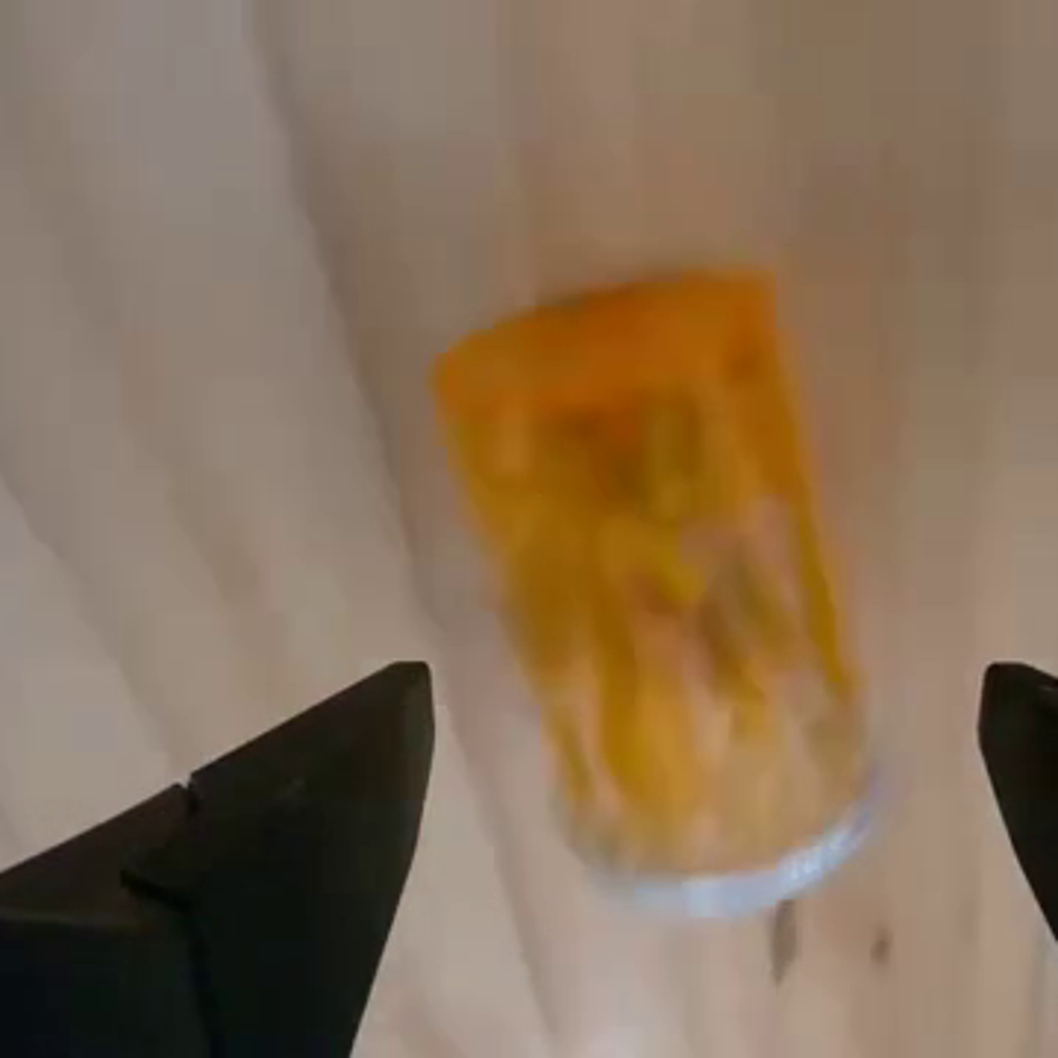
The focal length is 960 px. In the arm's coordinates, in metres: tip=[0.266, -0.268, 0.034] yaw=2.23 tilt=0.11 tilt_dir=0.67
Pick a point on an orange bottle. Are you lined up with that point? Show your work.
Orange bottle: pixel (650, 589)
Going straight down, the gripper lands at: (700, 590)
Error right in the image ~ -0.006 m
Error up in the image ~ 0.000 m
Image right, in the arm's axes = (cos(yaw), sin(yaw)) = (cos(2.23), sin(2.23)) = (-0.612, 0.790)
Image up, in the arm's axes = (-sin(yaw), cos(yaw)) = (-0.790, -0.612)
Move = error right * image right + error up * image up = -0.006 * (-0.612, 0.790) + 0.000 * (-0.790, -0.612) = (0.004, -0.005) m
Target = tip + move = (0.266, -0.268) + (0.004, -0.005) = (0.270, -0.273) m
Distance to move = sqrt(0.004**2 + (-0.005)**2) = 0.006 m
Lined up (within 0.02 m)? 0.006 < 0.02, so yes
